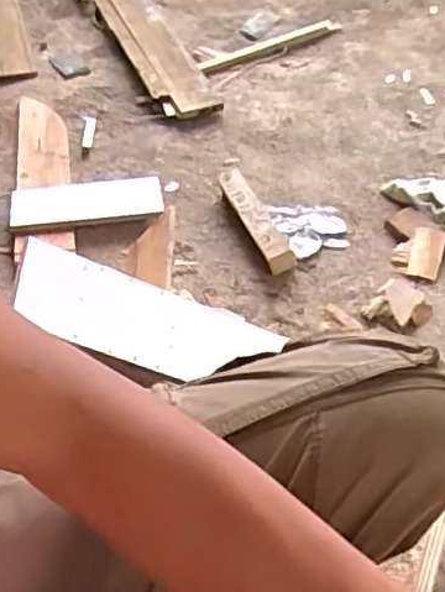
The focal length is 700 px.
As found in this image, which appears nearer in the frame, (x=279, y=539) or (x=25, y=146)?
(x=279, y=539)

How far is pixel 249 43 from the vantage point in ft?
5.691

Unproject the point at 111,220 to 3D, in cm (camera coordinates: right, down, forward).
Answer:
(-19.0, -13.0, 119.5)

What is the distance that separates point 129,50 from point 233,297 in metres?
0.851

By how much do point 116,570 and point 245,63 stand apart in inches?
57.34

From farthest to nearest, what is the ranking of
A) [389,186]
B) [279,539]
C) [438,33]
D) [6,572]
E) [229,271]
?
[438,33] > [389,186] > [229,271] > [6,572] > [279,539]

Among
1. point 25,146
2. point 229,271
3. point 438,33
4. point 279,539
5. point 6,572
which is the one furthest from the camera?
point 438,33

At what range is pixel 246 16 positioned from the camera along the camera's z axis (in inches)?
71.08

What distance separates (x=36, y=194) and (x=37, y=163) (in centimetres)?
13.2

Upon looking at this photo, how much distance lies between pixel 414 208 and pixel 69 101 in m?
0.786

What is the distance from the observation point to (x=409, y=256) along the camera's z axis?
3.800 ft

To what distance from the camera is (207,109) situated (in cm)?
146.0

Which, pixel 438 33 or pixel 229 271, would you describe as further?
pixel 438 33

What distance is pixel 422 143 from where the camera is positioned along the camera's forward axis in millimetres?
1400

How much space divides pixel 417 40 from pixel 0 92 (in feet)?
3.240

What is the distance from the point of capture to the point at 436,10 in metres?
1.839

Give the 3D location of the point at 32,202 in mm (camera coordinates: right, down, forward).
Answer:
(-341, -169, 1240)

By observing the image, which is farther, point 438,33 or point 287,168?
point 438,33

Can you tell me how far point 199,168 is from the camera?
53.11 inches

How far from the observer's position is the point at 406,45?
5.497 ft

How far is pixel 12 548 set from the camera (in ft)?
1.333

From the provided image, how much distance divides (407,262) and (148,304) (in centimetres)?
46.6

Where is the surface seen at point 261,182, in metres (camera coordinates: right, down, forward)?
(0.073, -0.215, 1.326)
